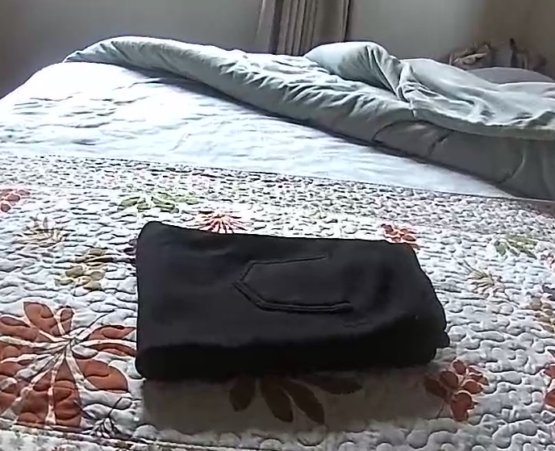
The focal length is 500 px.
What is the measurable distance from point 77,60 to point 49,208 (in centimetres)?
116.4

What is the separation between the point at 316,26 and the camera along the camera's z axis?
205.1cm

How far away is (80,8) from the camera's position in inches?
79.00

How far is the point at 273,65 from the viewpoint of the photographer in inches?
58.84

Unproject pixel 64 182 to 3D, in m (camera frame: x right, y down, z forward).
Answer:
(-0.343, -0.082, 0.766)

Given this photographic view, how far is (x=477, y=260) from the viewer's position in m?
0.741

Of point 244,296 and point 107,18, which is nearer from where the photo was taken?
point 244,296

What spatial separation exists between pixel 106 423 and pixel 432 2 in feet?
7.715

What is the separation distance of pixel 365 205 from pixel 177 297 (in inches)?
19.23

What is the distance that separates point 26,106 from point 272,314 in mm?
1018

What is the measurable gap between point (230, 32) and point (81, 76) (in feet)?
3.011

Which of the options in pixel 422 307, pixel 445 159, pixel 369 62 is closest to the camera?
pixel 422 307

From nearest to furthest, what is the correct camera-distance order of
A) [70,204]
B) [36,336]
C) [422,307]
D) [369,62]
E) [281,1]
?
[36,336] < [422,307] < [70,204] < [369,62] < [281,1]

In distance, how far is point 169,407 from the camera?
0.383 metres

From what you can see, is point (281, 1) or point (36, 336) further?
point (281, 1)

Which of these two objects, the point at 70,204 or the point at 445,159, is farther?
the point at 445,159

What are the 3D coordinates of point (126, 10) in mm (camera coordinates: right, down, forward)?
(-623, -1011, 2049)

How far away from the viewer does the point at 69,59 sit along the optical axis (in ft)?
5.305

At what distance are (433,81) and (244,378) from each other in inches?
45.62

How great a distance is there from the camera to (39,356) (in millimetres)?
401

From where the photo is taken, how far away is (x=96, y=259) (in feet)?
1.839

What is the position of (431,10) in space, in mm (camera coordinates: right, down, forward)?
(760, -1057, 2151)

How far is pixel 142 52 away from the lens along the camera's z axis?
1535mm
